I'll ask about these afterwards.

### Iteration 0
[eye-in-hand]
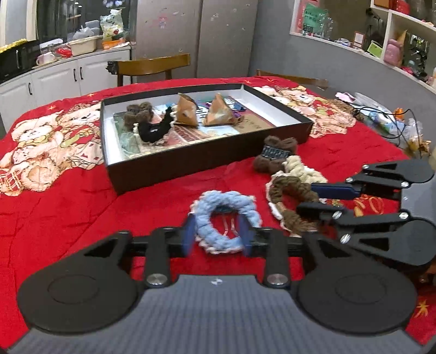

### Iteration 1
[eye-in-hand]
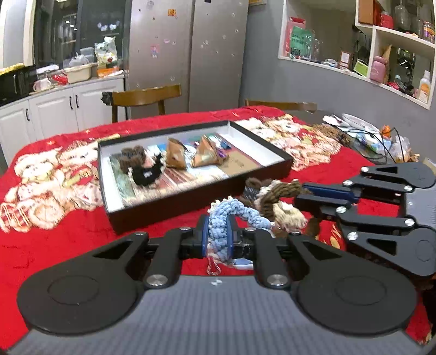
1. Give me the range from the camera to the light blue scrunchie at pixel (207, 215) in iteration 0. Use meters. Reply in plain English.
0.171 meters, roughly.
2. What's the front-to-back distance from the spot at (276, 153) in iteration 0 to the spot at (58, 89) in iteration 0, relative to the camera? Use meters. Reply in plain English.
0.932 meters, approximately.
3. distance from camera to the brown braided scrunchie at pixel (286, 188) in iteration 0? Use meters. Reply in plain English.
It's 0.213 meters away.
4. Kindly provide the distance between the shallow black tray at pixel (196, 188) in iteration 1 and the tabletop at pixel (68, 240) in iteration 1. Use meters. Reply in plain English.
It's about 0.192 meters.
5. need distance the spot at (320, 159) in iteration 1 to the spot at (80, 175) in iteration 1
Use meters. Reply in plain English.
I get 0.529 meters.
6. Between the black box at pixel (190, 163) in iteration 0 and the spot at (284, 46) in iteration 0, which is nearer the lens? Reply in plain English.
Closer: the black box at pixel (190, 163) in iteration 0
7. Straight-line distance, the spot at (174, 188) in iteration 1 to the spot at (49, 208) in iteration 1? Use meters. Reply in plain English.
It comes to 0.218 meters.
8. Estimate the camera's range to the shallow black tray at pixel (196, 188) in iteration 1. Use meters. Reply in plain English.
0.264 meters, roughly.
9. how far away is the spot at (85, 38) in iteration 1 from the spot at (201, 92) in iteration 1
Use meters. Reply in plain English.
Looks like 1.396 meters.
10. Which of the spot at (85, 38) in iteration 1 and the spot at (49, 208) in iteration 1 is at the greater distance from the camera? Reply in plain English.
The more distant is the spot at (85, 38) in iteration 1.
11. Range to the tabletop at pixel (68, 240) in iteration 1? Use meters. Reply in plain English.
It's 0.204 meters away.
